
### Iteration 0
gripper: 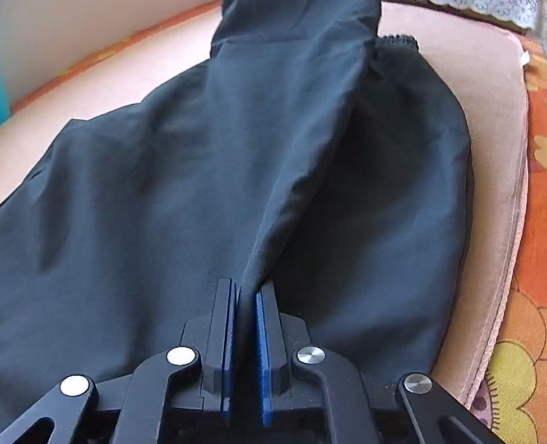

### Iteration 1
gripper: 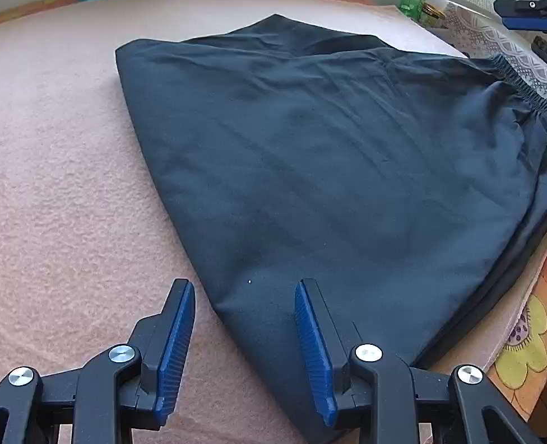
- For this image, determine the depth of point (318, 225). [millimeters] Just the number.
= 166
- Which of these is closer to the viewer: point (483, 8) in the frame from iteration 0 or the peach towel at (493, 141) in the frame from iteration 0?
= peach towel at (493, 141) in the frame from iteration 0
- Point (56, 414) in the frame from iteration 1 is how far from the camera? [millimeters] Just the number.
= 60
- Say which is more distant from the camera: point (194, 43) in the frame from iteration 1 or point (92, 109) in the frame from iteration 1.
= point (194, 43) in the frame from iteration 1
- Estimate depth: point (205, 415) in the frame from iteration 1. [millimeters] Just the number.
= 107
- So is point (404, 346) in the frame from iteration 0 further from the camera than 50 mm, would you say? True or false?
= true
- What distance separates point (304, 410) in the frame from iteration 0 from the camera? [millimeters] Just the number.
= 67
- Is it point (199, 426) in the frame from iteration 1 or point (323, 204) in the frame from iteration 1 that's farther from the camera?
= point (323, 204) in the frame from iteration 1
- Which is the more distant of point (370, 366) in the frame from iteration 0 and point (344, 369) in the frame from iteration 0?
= point (370, 366) in the frame from iteration 0
